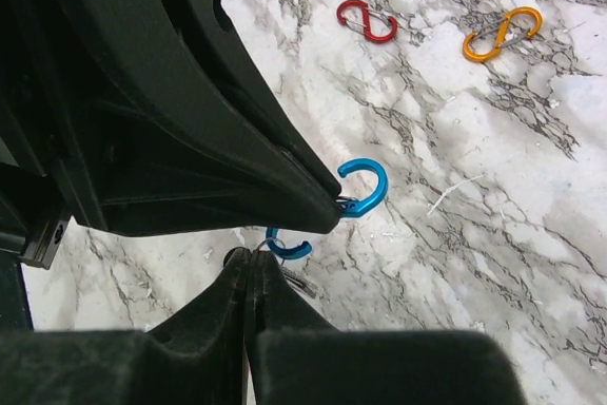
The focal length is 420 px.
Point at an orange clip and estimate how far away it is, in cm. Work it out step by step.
Position in the image: (505, 21)
Edges: (464, 54), (540, 13)
Apparent size = √((540 - 464)² + (54 - 13)²) = 86 px
Physical size ≈ 5.3 cm
Distance from the camera = focal length × physical size / apparent size = 420 × 5.3 / 86 = 25.9 cm
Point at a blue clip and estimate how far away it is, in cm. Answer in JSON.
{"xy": [352, 208], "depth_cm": 14.8}
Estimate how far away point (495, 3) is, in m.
0.28
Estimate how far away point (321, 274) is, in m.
0.26
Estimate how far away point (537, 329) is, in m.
0.22
